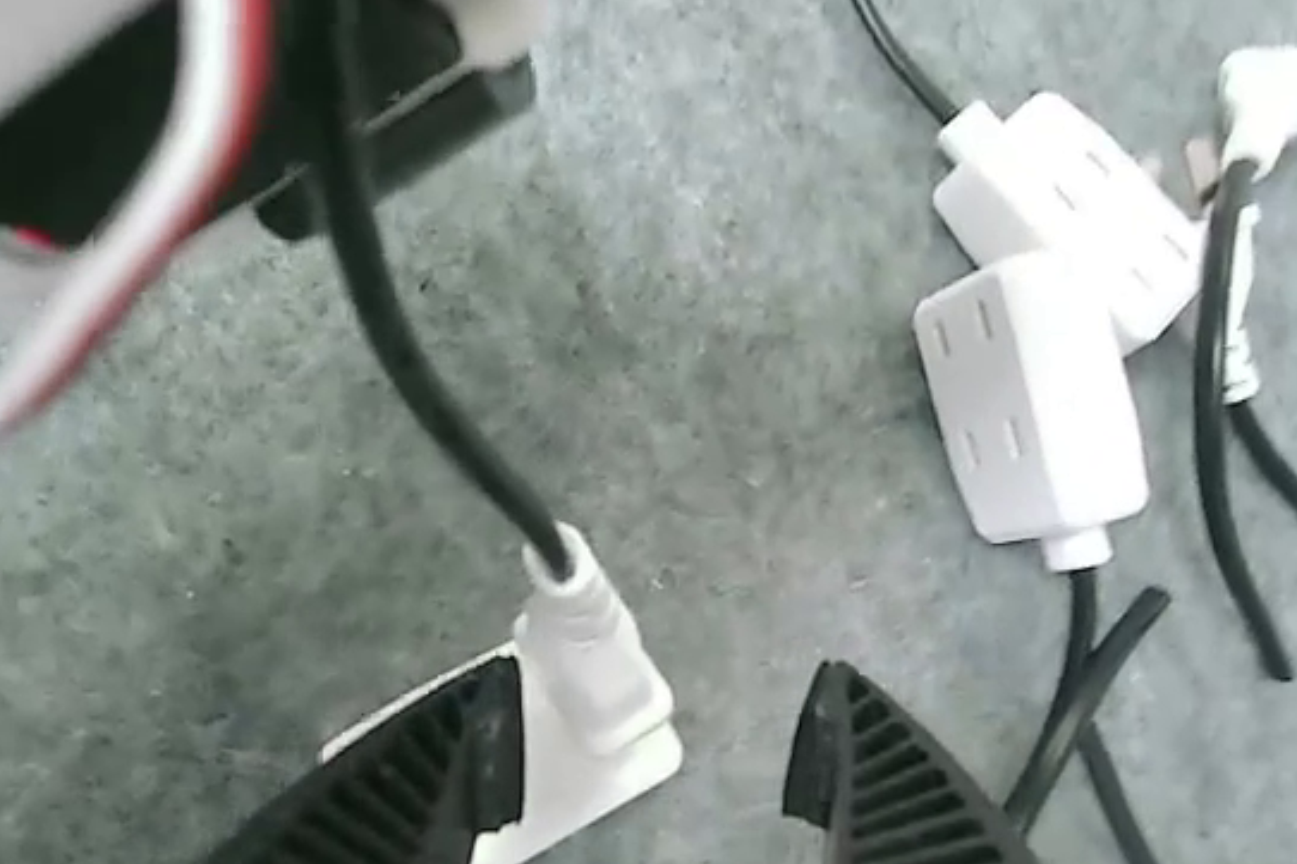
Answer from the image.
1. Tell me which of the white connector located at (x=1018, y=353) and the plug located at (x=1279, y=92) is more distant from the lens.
the plug
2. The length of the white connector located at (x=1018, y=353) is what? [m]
roughly 0.057 m
